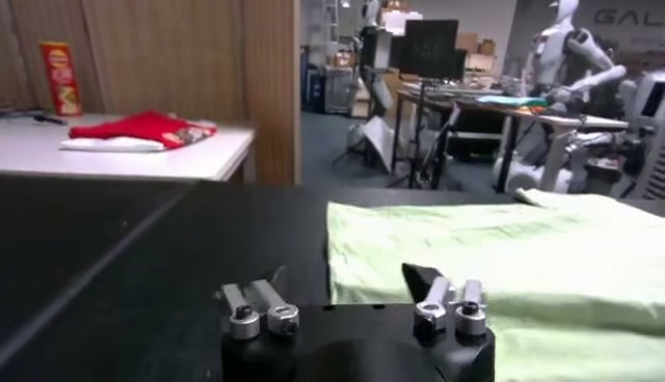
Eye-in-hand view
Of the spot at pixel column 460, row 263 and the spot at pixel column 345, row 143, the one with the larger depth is the spot at pixel column 345, row 143.
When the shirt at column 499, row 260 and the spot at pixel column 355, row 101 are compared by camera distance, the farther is the spot at pixel column 355, row 101.
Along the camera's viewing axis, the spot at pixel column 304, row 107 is 680 centimetres out.
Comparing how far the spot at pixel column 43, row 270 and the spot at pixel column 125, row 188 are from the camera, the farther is the spot at pixel column 125, row 188.
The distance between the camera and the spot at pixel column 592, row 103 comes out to 246 centimetres.
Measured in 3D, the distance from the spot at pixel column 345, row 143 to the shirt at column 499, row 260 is 395 centimetres.
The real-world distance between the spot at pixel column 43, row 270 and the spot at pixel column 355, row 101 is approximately 589 centimetres.
